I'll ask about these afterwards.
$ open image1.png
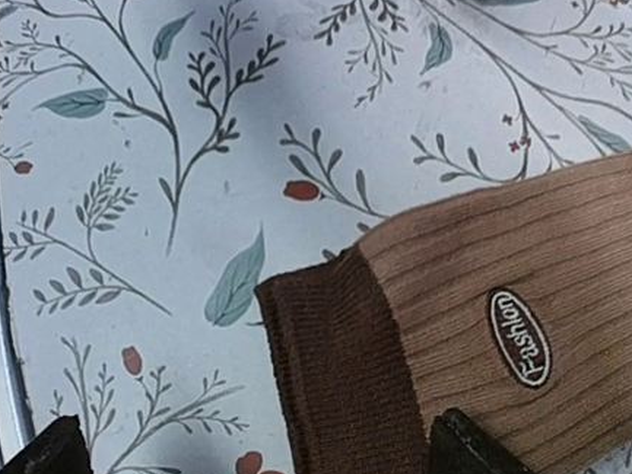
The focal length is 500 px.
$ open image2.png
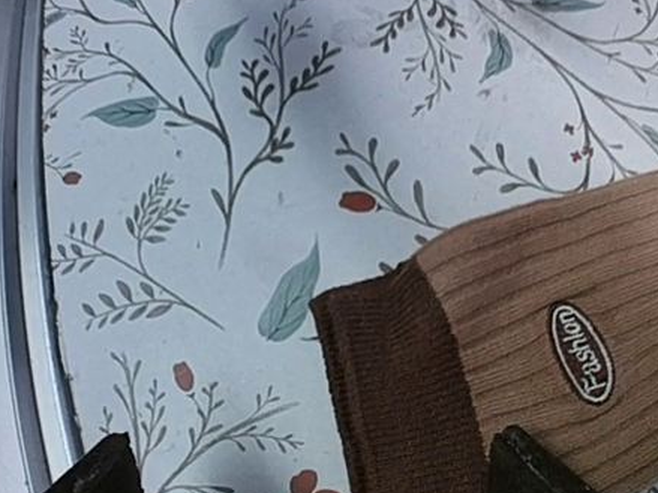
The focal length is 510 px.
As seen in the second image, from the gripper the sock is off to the right.
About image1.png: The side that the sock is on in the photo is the right.
